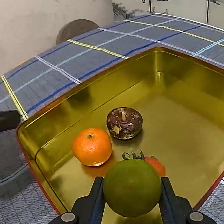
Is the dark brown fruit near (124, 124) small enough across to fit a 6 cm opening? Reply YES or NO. YES
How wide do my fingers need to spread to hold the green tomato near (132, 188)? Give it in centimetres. 3.4 cm
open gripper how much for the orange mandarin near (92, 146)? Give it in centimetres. 3.8 cm
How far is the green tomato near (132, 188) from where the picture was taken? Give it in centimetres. 9.5 cm
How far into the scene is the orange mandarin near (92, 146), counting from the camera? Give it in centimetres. 16.7 cm
